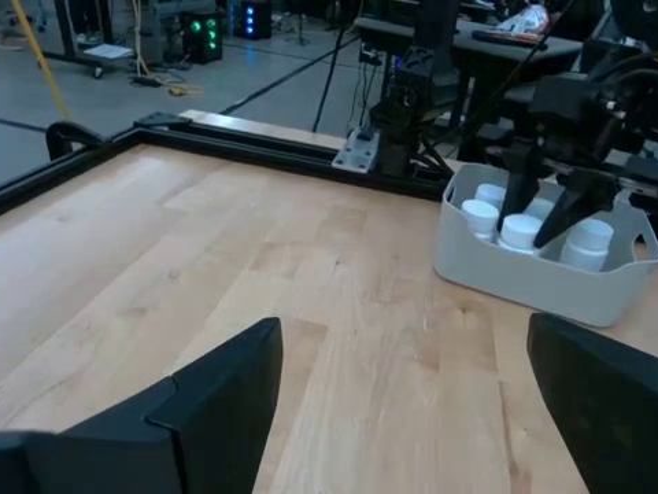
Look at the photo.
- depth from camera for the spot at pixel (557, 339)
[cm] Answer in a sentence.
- It's 8.8 cm away.
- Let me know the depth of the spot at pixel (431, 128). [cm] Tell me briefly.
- 57.6 cm from the camera.
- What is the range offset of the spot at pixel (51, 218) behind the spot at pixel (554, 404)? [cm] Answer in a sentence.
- My estimate is 37.2 cm.
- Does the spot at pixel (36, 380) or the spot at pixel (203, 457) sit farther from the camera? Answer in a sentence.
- I'd go with the spot at pixel (36, 380).
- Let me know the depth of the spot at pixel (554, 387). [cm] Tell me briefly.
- Somewhere near 9.0 cm.
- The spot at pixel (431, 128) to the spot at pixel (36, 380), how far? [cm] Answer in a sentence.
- That's roughly 49.0 cm.
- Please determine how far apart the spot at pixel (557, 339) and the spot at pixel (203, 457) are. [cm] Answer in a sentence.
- I'd say 7.0 cm.
